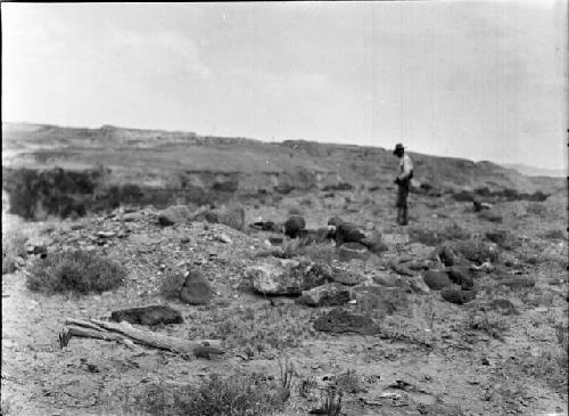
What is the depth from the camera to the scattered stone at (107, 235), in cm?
977.3
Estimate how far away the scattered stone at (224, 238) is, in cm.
957.0
